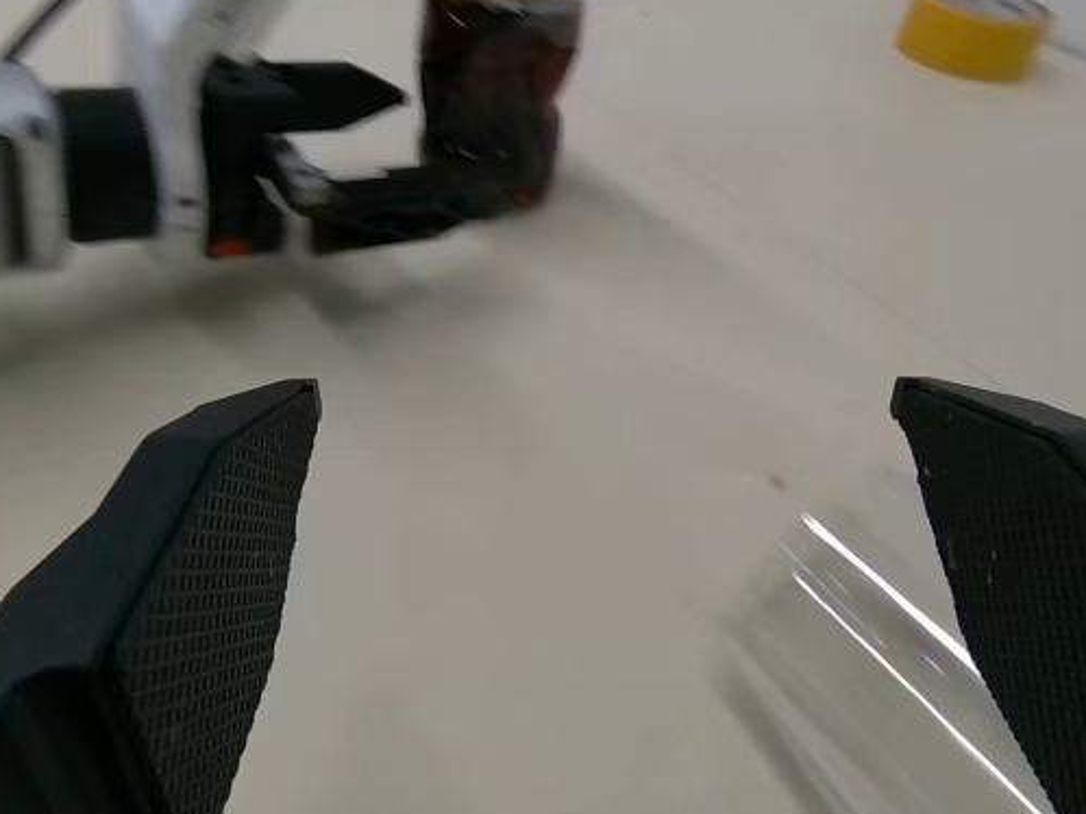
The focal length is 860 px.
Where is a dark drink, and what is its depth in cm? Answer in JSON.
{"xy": [499, 46], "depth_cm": 33.2}
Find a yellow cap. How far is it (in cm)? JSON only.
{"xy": [978, 31], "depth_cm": 56.5}
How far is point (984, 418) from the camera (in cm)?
8.5
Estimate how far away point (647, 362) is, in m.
0.306
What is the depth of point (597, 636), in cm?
22.1
